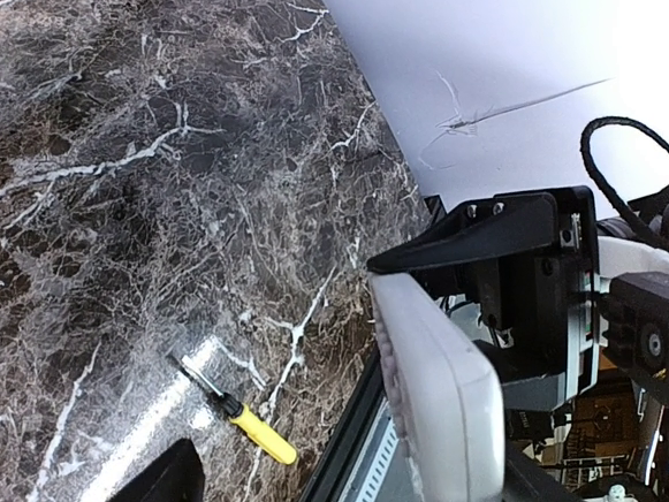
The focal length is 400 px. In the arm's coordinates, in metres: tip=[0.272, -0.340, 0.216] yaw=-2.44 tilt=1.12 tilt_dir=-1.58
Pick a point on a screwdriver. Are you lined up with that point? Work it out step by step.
Screwdriver: at (257, 430)
Where the gripper would land if it went straight down: (86, 398)
Error right in the picture ≈ 0.139 m
Error up in the picture ≈ -0.021 m
Picture right, in the arm's axes = (cos(yaw), sin(yaw)) = (cos(-2.44), sin(-2.44)) = (-0.764, -0.645)
Picture up, in the arm's axes = (-sin(yaw), cos(yaw)) = (0.645, -0.764)
Move = error right × picture right + error up × picture up = 0.139 × (-0.764, -0.645) + (-0.021) × (0.645, -0.764) = (-0.120, -0.074) m
Goal = tip + move = (0.272, -0.340) + (-0.120, -0.074) = (0.152, -0.414) m
Distance to move = √((-0.120)² + (-0.074)²) = 0.141 m
Lined up (within 0.02 m)? 0.141 ≥ 0.02, so no
